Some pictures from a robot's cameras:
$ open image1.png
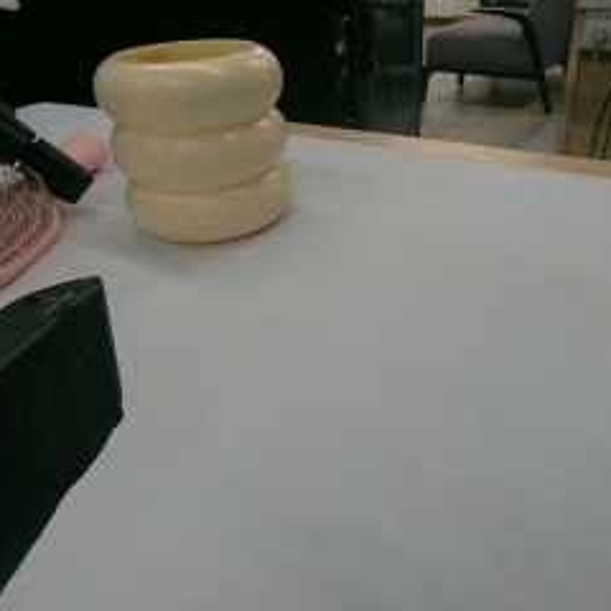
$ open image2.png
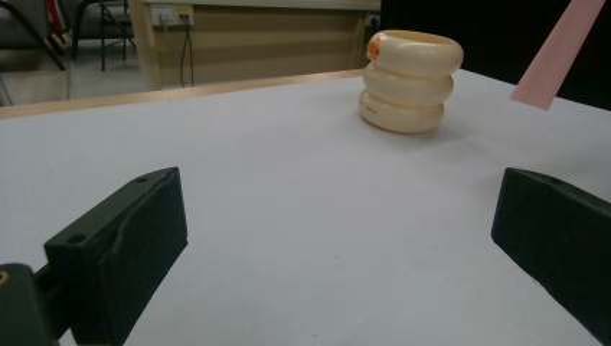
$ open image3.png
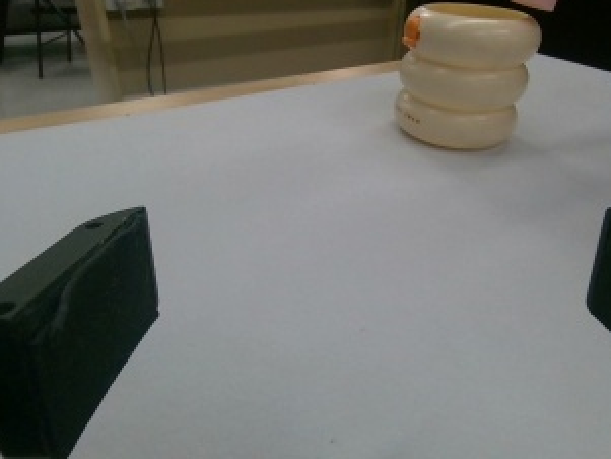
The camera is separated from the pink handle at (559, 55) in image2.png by 9.7 in.
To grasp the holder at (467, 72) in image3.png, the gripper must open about 3.9 in.
